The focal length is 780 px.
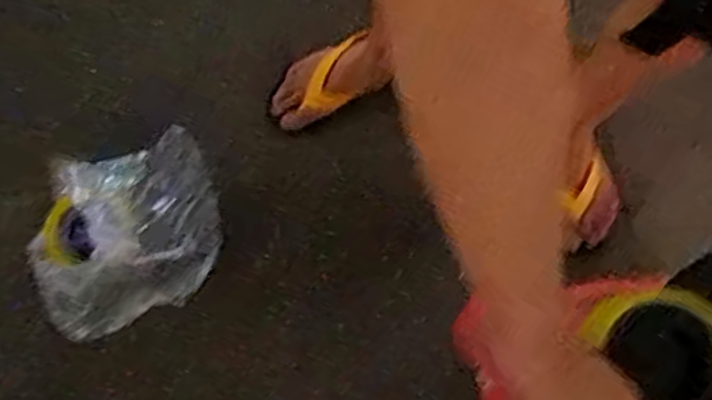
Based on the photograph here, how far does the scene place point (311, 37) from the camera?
1.197 meters

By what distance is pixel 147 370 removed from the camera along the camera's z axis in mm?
1059

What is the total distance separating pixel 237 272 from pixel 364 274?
0.207m

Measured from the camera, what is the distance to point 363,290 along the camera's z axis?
1.208 metres

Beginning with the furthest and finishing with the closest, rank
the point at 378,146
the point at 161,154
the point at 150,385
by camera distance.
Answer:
the point at 378,146 > the point at 150,385 > the point at 161,154

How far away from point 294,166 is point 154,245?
10.20 inches

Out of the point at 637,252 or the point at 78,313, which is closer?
the point at 78,313

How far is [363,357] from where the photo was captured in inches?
47.09

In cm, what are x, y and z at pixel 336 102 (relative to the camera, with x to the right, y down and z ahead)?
(-2.9, -14.4, 115.8)

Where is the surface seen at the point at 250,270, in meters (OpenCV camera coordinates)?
(-0.151, 0.100, 1.122)

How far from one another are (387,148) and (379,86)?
9.9 cm

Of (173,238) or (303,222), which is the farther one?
(303,222)

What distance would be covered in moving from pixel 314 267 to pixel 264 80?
284mm

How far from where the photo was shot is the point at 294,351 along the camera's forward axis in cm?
114.8

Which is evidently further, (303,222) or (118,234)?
(303,222)

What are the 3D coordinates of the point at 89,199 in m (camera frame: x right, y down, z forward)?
(-0.329, -0.001, 0.966)

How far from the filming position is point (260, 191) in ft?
3.690

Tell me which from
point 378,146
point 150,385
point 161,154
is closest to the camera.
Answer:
point 161,154

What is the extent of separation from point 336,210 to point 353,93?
0.178 m

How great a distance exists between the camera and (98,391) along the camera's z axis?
101.6 centimetres

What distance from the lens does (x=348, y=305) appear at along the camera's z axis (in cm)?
119.6

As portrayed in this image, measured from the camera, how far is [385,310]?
1215 mm

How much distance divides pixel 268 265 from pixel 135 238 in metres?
0.226
